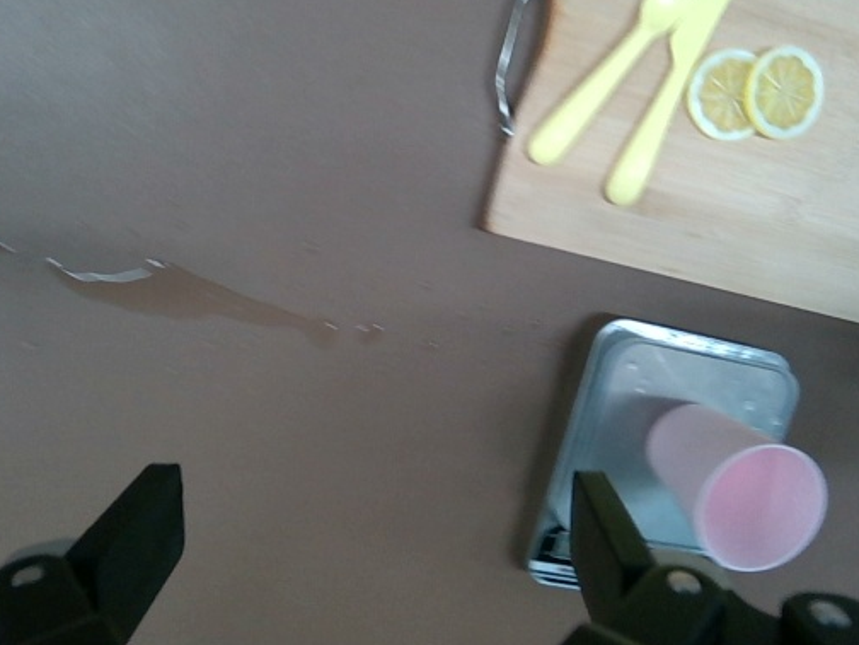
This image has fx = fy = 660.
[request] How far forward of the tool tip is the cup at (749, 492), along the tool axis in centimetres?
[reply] About 20.3 cm.
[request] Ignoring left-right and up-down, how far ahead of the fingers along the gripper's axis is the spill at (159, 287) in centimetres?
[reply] About 26.3 cm.
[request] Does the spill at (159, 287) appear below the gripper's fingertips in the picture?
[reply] No.
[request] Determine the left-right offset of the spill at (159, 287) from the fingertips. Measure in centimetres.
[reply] Left 15.8 cm.
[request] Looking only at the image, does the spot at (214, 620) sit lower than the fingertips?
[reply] Yes.
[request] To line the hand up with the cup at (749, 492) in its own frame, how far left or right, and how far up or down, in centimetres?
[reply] Right 19.8 cm, down 9.0 cm.
